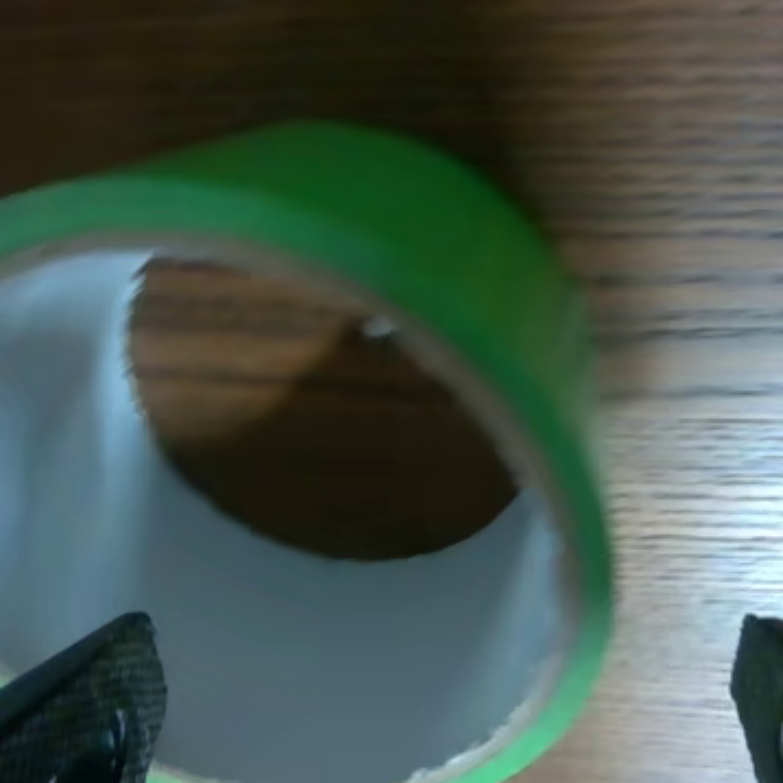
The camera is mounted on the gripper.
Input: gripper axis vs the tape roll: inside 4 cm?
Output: yes
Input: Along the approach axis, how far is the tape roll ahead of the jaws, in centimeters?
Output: 1.6 cm
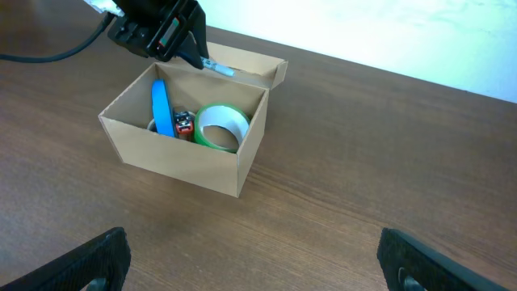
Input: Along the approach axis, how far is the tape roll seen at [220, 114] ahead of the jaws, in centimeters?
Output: 32.7 cm
